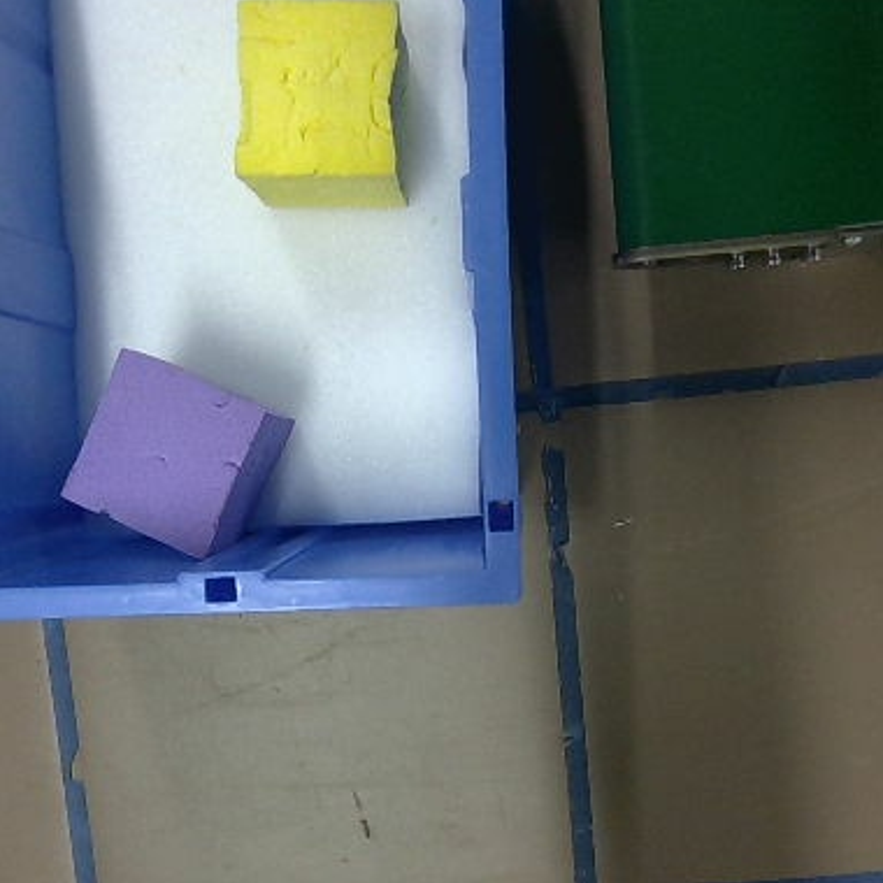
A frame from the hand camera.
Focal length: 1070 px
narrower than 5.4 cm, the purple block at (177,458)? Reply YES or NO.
NO
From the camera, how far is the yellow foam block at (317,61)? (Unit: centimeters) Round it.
38
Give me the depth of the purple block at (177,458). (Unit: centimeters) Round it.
41
